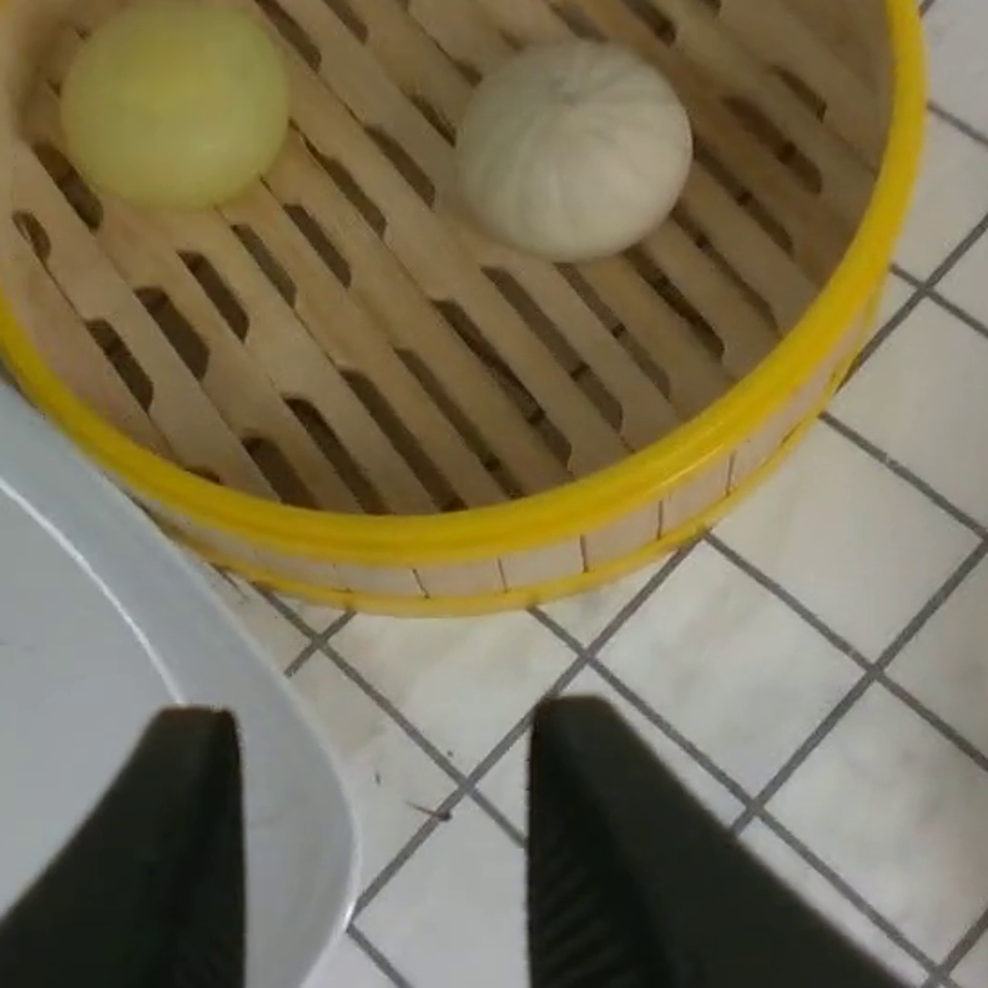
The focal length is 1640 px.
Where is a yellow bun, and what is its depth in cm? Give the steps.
Position in the image: (176, 73)
Endpoints: (60, 102), (287, 102)
Size in the image = 287 − 60 = 227 px
Real size ≈ 5.5 cm
Distance = focal length × real size ÷ size in the image = 1640 × 5.5 ÷ 227 = 39.7 cm
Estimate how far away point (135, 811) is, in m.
0.10
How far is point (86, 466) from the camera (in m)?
0.40
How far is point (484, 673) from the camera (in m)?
0.38
